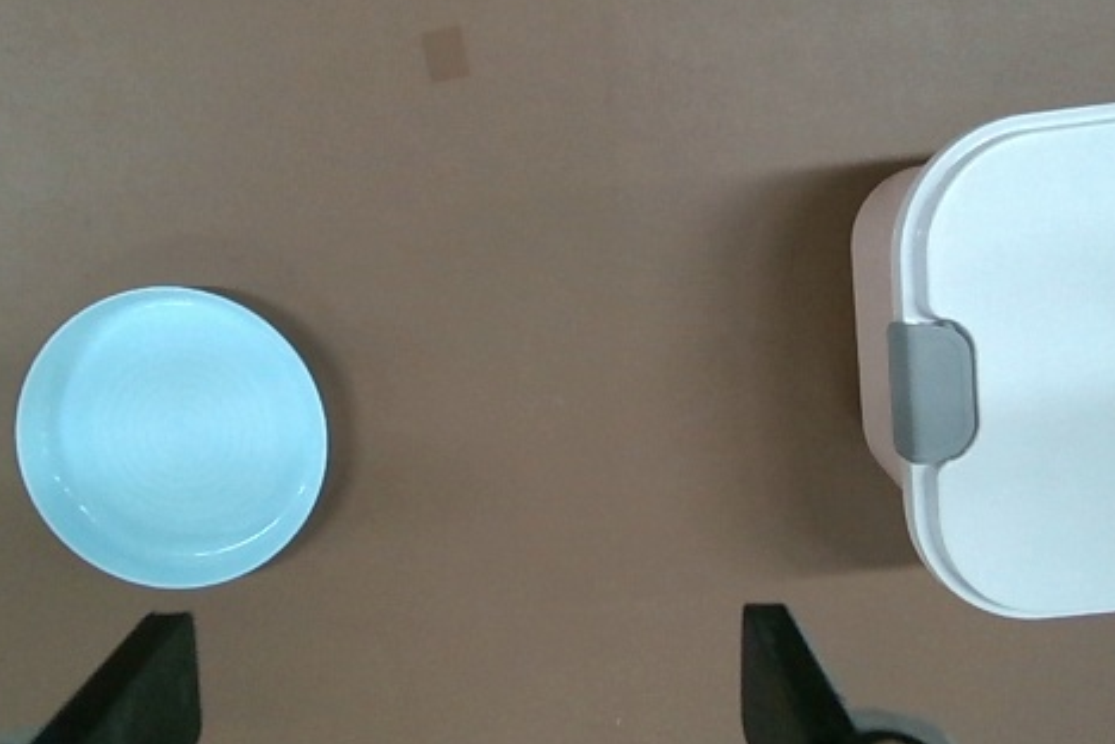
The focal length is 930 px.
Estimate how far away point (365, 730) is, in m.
0.591
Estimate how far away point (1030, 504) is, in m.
0.419
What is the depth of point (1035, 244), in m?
0.405
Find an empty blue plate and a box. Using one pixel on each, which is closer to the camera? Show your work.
Empty blue plate: pixel (175, 463), depth ≈ 56.8 cm
Box: pixel (1099, 351), depth ≈ 41.1 cm
Comparison: 41.1 < 56.8
Closer: box
